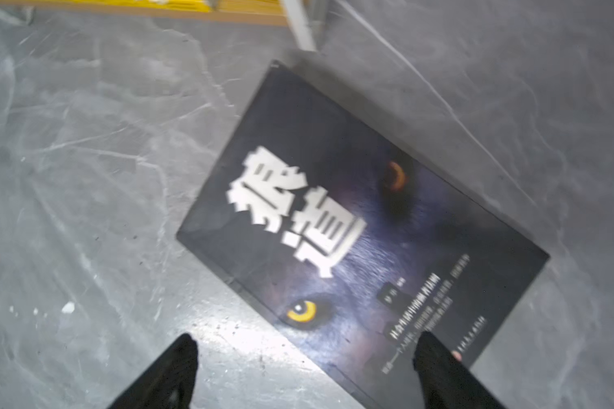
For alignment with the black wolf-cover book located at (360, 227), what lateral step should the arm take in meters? 0.041 metres to the right
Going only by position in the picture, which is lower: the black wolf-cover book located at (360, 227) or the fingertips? the fingertips
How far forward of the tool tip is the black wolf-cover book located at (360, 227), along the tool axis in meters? around 0.094 metres
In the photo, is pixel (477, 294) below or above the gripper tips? above
